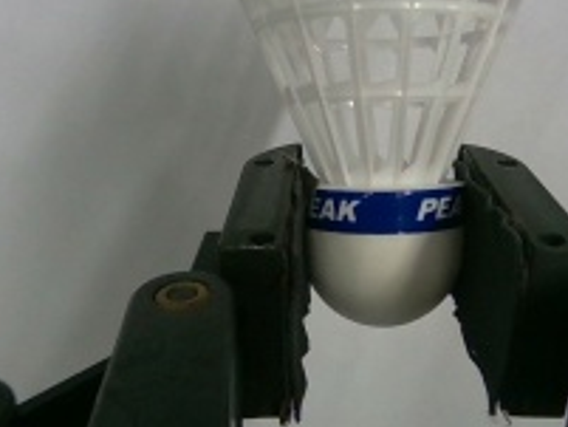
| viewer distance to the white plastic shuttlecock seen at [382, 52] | 8.0 cm |
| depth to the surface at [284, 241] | 7.8 cm |
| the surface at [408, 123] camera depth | 8.4 cm |
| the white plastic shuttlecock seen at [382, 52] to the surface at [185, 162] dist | 11.2 cm |
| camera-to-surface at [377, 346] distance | 18.7 cm |
